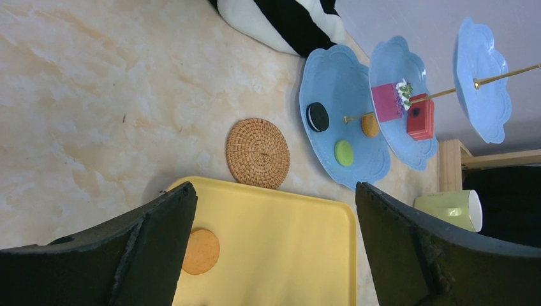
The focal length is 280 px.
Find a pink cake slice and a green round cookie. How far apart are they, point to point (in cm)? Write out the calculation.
Pink cake slice: at (388, 101), depth ≈ 35.0 cm
Green round cookie: at (342, 146), depth ≈ 46.2 cm
Offset in the image plane ≈ 6.3 cm
Depth offset = 46.2 - 35.0 = 11.2 cm
Straight-line distance = √(offset in the image plane² + depth offset²) = √(6.3² + 11.2²) = 12.9 cm
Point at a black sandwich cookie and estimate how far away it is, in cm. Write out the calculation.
Pixel: (316, 111)
Edge pixels: (312, 103), (322, 131)
Size in pixels = √((322 - 312)² + (131 - 103)²) = 30 px
True size ≈ 4.5 cm
Distance from the camera = focal length · true size / size in pixels = 280 · 4.5 / 30 = 42.0 cm
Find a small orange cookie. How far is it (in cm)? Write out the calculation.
Pixel: (201, 255)
Edge pixels: (197, 274), (208, 230)
Size in pixels = √((208 - 197)² + (274 - 230)²) = 45 px
True size ≈ 4.3 cm
Distance from the camera = focal length · true size / size in pixels = 280 · 4.3 / 45 = 26.8 cm
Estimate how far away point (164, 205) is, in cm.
10.8
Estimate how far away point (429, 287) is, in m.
0.078
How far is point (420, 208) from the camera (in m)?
0.600
